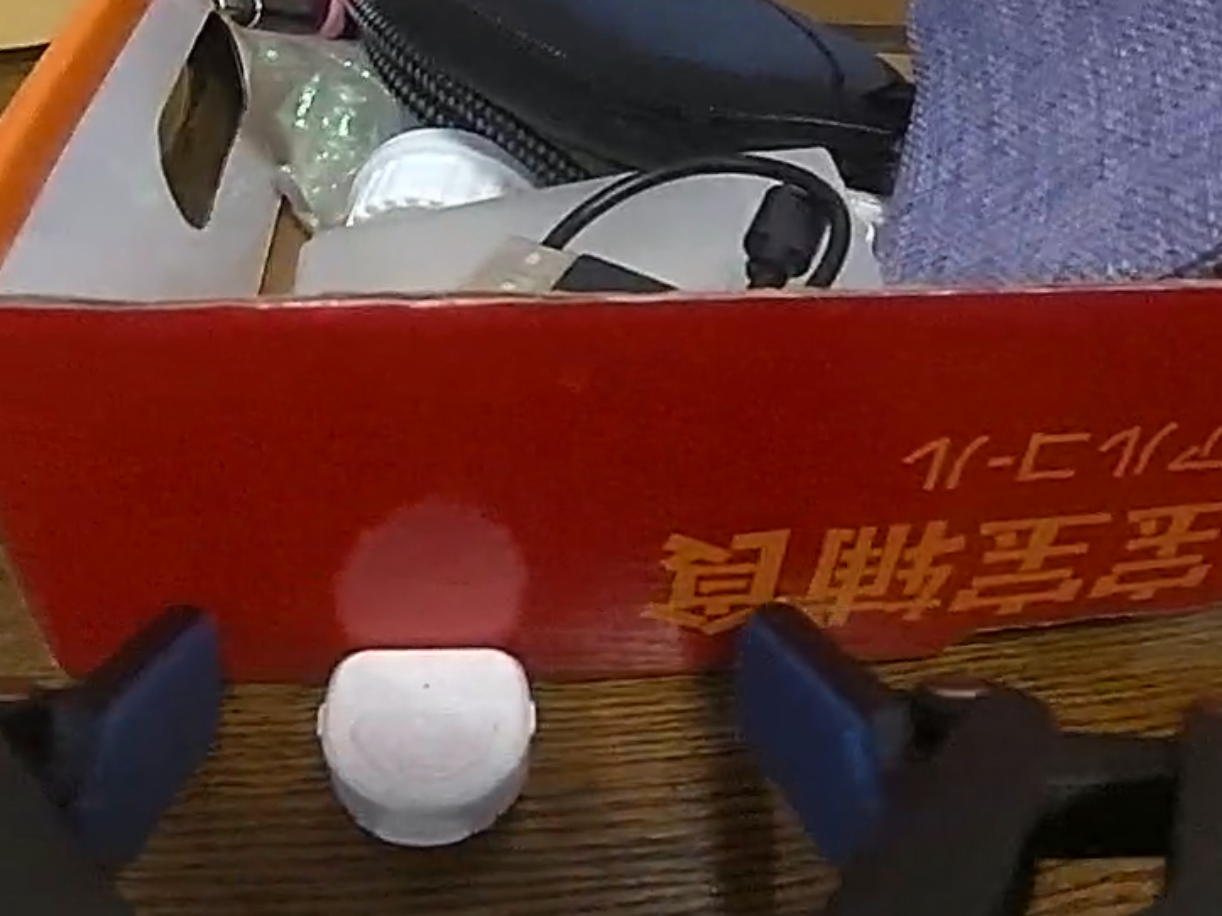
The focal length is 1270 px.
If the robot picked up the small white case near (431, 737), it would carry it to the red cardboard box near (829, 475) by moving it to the right in the frame.
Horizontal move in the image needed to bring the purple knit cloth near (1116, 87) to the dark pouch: left.
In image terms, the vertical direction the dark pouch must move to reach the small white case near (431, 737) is down.
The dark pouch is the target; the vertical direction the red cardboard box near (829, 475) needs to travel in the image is up.
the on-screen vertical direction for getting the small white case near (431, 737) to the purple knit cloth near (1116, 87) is up
